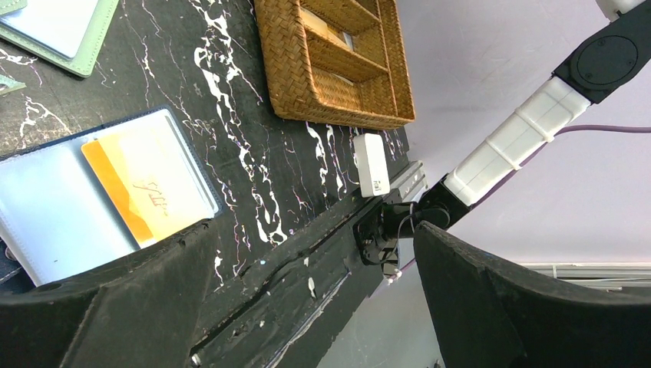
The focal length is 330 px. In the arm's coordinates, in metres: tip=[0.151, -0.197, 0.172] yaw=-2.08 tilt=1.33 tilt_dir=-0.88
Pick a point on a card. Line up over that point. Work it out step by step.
Card: pixel (146, 188)
Where the gripper would land: (128, 243)
Error right in the picture ≈ -0.003 m
Error up in the picture ≈ 0.038 m
Picture right, in the arm's axes = (cos(yaw), sin(yaw)) = (cos(-2.08), sin(-2.08)) = (-0.487, -0.873)
Picture up, in the arm's axes = (-sin(yaw), cos(yaw)) = (0.873, -0.487)
Move = error right × picture right + error up × picture up = -0.003 × (-0.487, -0.873) + 0.038 × (0.873, -0.487) = (0.035, -0.016) m
Goal = tip + move = (0.151, -0.197) + (0.035, -0.016) = (0.186, -0.213) m
Length of the move = √(0.035² + (-0.016)²) = 0.038 m
Lined up before moving (within 0.02 m)? 0.038 ≥ 0.02, so no
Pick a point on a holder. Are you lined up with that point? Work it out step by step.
Holder: pixel (54, 222)
Where the gripper would land: (128, 243)
Error right in the picture ≈ -0.054 m
Error up in the picture ≈ 0.006 m
Picture right, in the arm's axes = (cos(yaw), sin(yaw)) = (cos(-2.08), sin(-2.08)) = (-0.487, -0.873)
Picture up, in the arm's axes = (-sin(yaw), cos(yaw)) = (0.873, -0.487)
Move = error right × picture right + error up × picture up = -0.054 × (-0.487, -0.873) + 0.006 × (0.873, -0.487) = (0.032, 0.044) m
Goal = tip + move = (0.151, -0.197) + (0.032, 0.044) = (0.183, -0.153) m
Length of the move = √(0.032² + 0.044²) = 0.054 m
Lined up (within 0.02 m)? 0.054 ≥ 0.02, so no
